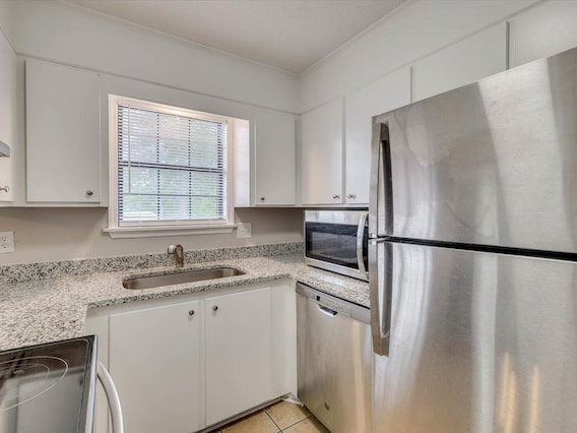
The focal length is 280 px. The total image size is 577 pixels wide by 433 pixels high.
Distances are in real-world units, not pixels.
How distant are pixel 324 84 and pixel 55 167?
1.83 metres

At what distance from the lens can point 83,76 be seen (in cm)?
153

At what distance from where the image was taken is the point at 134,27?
5.63ft

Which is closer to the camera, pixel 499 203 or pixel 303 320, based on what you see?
pixel 499 203

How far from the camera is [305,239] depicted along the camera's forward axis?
2032 millimetres

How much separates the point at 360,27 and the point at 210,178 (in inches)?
56.8

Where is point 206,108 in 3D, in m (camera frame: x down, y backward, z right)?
(-0.77, -1.99, -0.59)

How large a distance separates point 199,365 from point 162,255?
0.81 m

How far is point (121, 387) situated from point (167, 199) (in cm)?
117

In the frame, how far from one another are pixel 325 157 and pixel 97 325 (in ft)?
5.61

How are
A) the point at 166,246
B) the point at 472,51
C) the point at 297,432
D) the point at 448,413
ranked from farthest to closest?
the point at 166,246
the point at 297,432
the point at 472,51
the point at 448,413

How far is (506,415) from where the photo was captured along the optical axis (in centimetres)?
79

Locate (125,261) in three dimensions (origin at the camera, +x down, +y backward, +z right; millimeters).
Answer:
(303, -1853, -1100)

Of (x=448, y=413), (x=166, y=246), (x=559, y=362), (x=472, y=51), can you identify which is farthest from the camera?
(x=166, y=246)

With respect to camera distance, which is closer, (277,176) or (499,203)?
(499,203)

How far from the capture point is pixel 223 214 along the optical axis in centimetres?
228

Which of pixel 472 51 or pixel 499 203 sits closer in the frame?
pixel 499 203

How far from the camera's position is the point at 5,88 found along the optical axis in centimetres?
124

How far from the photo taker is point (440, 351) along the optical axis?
36.2 inches

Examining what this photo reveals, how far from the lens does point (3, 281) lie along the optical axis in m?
1.50

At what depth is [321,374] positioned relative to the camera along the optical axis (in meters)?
1.64

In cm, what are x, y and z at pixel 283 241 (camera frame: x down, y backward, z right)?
(23, -260, -5)

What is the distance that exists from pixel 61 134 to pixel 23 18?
0.61 m
